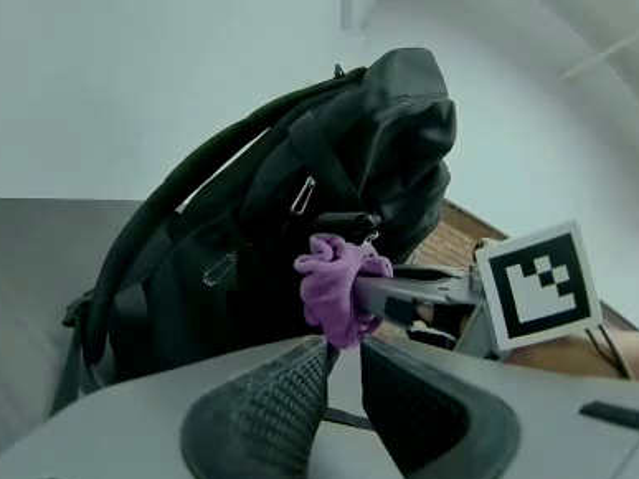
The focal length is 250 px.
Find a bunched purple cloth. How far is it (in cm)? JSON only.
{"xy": [337, 281], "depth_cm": 19.1}
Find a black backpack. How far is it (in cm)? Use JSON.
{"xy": [281, 213], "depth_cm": 19.2}
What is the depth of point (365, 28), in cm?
165.9
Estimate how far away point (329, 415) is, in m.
0.296
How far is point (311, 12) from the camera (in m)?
1.000
